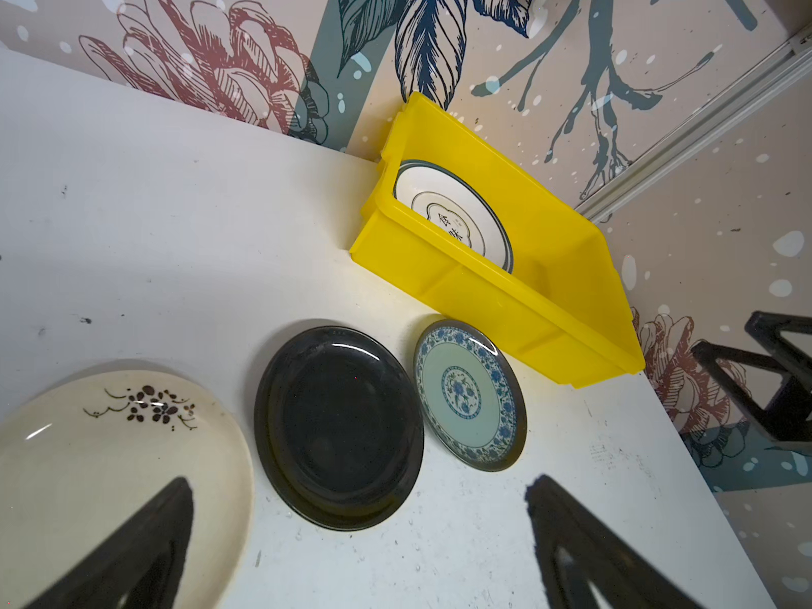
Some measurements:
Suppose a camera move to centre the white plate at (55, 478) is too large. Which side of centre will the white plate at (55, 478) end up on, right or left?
Right.
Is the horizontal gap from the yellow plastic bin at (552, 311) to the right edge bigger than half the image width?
No.
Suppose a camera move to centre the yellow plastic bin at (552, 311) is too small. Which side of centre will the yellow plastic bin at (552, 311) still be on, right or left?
Right.
